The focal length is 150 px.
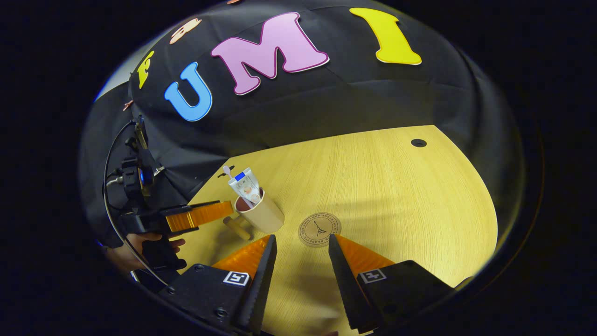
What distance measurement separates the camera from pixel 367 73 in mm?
344

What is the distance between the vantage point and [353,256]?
0.307 feet

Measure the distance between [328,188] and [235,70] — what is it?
556 mm

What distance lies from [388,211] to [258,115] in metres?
0.578

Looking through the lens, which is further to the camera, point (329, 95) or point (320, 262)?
point (329, 95)

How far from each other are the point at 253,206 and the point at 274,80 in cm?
45.6

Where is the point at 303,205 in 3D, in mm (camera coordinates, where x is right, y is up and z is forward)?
(11, -96, 373)

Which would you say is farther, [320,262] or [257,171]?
[257,171]

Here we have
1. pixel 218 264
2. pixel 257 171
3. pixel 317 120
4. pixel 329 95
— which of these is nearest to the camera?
pixel 218 264

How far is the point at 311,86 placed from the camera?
426mm

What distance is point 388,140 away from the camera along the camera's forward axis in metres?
0.440

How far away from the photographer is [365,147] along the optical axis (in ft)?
1.531

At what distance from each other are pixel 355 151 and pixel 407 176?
0.683ft

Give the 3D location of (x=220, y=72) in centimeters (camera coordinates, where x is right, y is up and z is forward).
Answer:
(-29.6, 42.5, 38.5)

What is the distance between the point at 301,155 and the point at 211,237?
0.468 meters

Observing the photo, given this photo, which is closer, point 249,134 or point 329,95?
point 329,95

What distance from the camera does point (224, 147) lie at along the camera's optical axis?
2.466ft

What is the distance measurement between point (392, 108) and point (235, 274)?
0.613m

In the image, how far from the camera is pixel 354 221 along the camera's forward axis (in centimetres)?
27.7

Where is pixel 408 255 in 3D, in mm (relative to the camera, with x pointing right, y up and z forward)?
(186, -160, 164)

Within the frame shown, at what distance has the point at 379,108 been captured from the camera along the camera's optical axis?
1.437 ft

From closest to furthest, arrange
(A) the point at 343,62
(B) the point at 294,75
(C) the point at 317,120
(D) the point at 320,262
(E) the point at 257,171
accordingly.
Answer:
(D) the point at 320,262
(A) the point at 343,62
(B) the point at 294,75
(C) the point at 317,120
(E) the point at 257,171

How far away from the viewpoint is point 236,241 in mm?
335
